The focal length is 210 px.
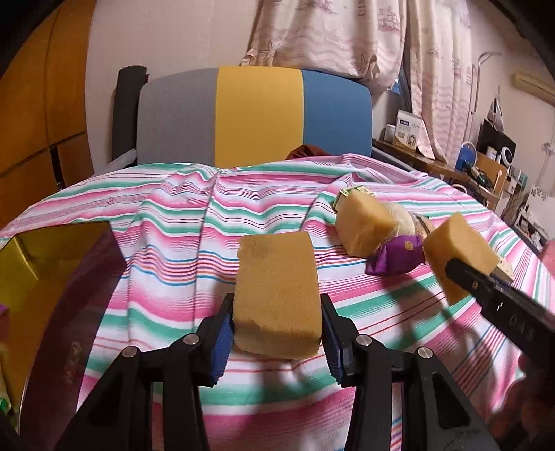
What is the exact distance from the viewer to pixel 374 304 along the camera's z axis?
16.7 centimetres

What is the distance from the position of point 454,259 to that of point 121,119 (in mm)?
1237

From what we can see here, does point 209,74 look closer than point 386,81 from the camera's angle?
Yes

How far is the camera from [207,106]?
723mm

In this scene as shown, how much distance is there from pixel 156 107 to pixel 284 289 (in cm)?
99.4

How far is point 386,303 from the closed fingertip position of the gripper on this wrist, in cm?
10.8

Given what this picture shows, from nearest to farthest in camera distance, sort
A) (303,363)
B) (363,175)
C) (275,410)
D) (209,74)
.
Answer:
1. (275,410)
2. (303,363)
3. (363,175)
4. (209,74)

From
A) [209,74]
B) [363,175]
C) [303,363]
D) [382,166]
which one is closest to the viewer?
[303,363]

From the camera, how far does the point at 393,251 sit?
0.194 metres

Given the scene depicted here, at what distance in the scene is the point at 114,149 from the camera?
765 millimetres

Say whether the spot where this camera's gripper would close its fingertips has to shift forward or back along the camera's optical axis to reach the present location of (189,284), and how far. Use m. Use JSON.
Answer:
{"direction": "forward", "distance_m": 0.040}

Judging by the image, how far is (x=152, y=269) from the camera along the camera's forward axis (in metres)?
0.169

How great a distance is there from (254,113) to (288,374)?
899 mm

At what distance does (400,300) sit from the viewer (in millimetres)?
172

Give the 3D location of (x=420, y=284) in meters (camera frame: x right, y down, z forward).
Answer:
(0.156, 0.045, 0.190)

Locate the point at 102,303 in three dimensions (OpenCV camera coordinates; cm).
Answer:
(-15.3, 5.3, 13.6)

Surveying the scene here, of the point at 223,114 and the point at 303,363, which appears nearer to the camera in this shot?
the point at 303,363

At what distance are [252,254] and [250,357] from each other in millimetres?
70

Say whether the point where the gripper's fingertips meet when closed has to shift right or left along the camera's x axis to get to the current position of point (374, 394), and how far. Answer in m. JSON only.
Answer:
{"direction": "right", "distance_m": 0.030}

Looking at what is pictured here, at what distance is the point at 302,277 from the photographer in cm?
10.7

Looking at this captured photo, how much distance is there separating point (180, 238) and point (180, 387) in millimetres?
194

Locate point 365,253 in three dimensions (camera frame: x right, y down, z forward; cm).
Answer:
(9.4, 1.1, 21.2)

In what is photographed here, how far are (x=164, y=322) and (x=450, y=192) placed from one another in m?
0.833

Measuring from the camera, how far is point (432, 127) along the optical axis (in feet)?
2.997

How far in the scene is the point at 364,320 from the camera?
6.05 inches

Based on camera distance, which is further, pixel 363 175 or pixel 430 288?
pixel 363 175

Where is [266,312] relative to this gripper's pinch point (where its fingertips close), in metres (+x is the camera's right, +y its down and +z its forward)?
(-0.004, -0.003, -0.036)
